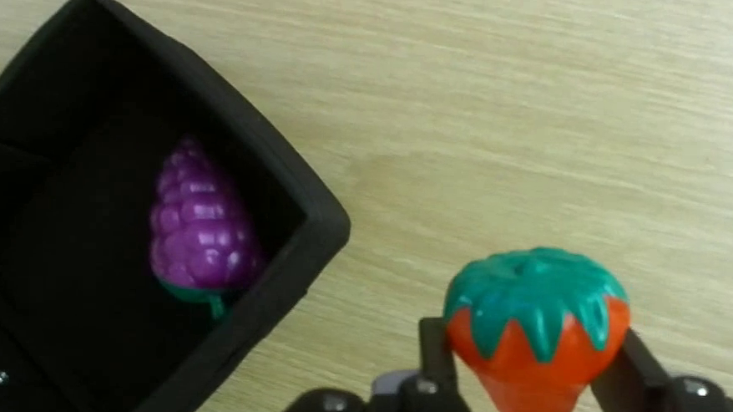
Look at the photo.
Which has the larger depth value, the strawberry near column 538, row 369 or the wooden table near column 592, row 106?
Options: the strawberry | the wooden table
the wooden table
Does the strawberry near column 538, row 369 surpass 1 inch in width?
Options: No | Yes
Yes
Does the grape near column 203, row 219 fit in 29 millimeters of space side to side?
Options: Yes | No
No
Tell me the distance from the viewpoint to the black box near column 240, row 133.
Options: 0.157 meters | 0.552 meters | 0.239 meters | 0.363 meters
0.239 meters
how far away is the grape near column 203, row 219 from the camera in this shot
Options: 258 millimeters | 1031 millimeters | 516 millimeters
258 millimeters
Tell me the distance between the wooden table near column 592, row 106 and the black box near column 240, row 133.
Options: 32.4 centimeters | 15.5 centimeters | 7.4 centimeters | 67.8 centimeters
15.5 centimeters
